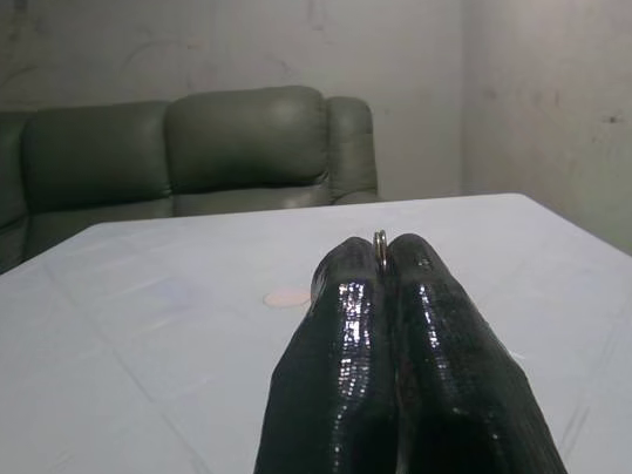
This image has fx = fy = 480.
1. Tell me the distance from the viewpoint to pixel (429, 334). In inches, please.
Around 2.6 inches.
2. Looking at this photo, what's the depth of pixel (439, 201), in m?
Around 0.828 meters.
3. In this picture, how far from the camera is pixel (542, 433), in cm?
Around 6.0 centimeters.
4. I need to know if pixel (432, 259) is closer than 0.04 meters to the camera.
No.
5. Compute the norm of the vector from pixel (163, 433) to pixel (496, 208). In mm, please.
Around 630 millimeters.
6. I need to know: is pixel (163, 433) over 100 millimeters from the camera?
Yes.
